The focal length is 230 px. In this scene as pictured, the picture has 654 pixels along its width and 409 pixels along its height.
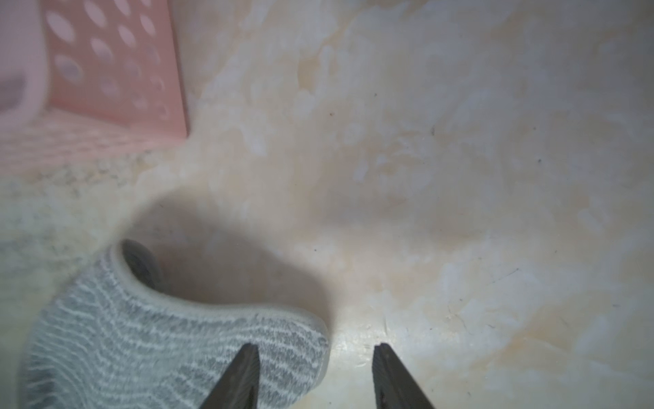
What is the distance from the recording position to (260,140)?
0.154 m

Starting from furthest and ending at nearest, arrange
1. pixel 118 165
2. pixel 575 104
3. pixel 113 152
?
1. pixel 118 165
2. pixel 113 152
3. pixel 575 104

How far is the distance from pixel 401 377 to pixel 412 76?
14.0cm

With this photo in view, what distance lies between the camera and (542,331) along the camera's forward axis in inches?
5.33

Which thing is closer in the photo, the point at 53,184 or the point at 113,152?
the point at 113,152

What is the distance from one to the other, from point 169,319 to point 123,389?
0.198 feet

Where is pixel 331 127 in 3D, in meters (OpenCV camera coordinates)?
(0.005, -0.049, 0.145)

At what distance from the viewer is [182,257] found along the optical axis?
0.174 m

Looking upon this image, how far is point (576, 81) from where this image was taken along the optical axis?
0.120 meters

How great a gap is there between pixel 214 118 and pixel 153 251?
0.352 feet

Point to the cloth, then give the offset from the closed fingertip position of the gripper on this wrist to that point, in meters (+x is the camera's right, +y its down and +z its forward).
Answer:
(158, 347), offset (-0.096, 0.022, 0.037)

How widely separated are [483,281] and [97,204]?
0.935 ft

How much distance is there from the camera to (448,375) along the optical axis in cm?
14.8

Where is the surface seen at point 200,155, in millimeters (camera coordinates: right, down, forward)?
(-87, -37, 162)

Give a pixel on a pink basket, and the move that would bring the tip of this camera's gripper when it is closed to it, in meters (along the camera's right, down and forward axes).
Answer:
(105,70), offset (-0.101, -0.112, 0.010)

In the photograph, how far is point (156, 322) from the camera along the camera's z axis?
5.07 inches

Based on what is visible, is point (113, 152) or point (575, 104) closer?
point (575, 104)

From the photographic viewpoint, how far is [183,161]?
0.165m

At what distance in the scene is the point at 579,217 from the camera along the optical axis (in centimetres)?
12.6
